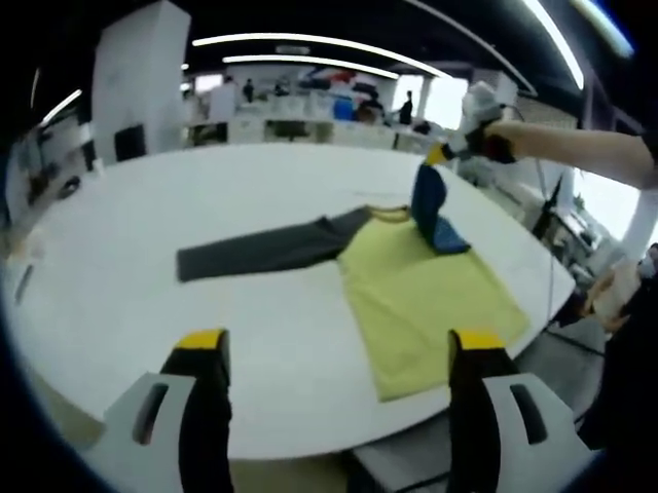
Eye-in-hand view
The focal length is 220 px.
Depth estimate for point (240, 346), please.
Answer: roughly 23.6 cm
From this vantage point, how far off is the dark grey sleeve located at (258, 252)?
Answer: roughly 37.8 cm
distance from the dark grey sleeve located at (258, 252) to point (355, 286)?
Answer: roughly 18.2 cm
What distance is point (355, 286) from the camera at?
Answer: roughly 34.8 cm
